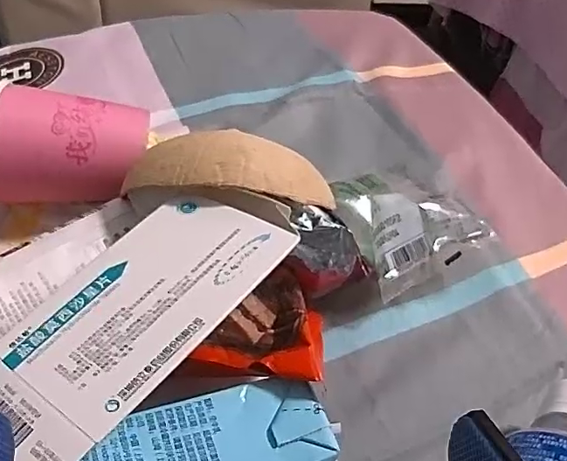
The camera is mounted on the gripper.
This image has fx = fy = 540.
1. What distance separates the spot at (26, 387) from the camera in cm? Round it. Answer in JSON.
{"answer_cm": 15}
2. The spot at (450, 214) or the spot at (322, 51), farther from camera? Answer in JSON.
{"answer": "spot at (322, 51)"}
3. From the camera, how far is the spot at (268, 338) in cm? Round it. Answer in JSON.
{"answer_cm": 20}
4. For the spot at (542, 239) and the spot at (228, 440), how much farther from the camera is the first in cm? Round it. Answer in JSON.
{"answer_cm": 15}
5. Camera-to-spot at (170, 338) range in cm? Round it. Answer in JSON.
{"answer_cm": 17}
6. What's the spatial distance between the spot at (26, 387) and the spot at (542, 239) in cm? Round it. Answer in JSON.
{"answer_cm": 31}
